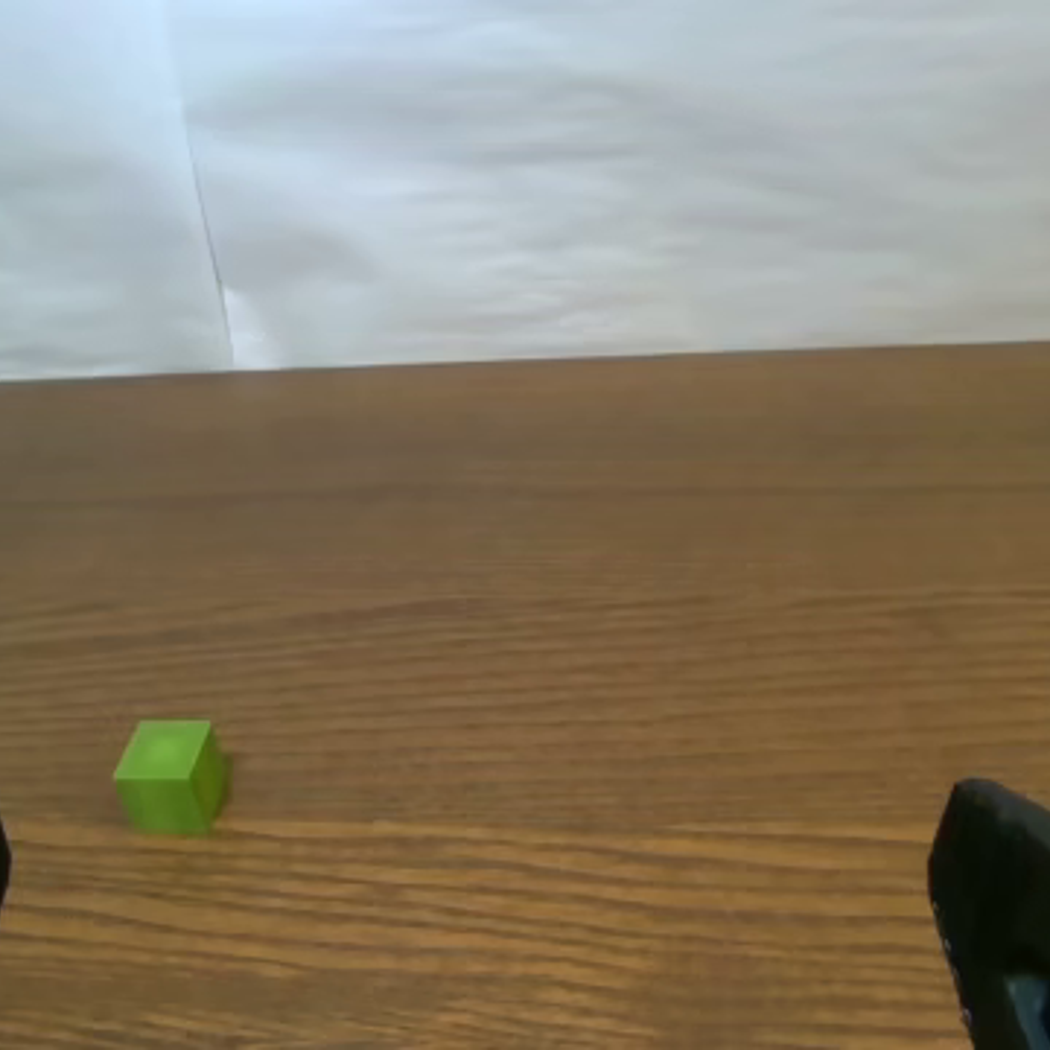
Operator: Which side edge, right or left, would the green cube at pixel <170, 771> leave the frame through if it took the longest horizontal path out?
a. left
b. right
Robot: b
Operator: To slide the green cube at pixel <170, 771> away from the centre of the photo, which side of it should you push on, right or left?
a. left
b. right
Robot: b
